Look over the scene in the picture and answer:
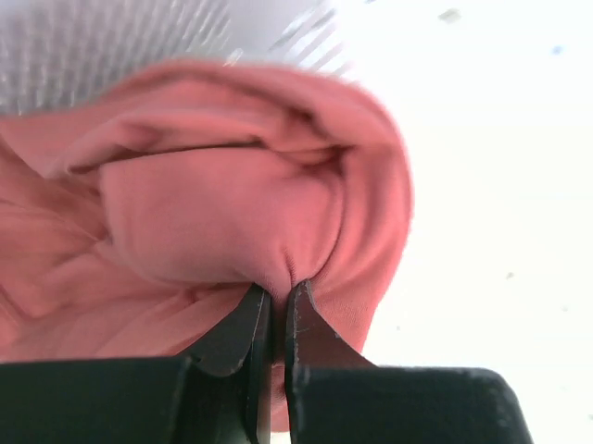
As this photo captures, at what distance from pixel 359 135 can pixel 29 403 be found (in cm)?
15.9

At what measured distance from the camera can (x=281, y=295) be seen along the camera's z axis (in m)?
0.122

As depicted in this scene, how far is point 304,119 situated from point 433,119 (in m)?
0.192

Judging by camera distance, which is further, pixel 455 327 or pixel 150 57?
pixel 455 327

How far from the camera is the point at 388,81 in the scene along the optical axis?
30.5 cm

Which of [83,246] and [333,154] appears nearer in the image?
[333,154]

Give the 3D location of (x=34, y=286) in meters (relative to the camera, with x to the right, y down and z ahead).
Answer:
(-0.147, 0.034, 0.197)

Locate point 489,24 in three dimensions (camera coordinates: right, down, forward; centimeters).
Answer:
(16.9, -18.1, 32.2)

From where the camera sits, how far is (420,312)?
13.27 inches

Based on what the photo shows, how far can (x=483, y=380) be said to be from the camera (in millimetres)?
33

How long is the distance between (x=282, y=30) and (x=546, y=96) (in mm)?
262

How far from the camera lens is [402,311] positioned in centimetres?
33.2

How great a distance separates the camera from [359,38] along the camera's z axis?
29.4cm

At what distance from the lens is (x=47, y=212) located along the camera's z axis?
0.196 meters

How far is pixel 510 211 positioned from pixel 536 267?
6.9 centimetres

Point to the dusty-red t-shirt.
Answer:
(233,204)

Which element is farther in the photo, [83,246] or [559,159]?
[559,159]

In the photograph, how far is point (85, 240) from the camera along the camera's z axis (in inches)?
7.79
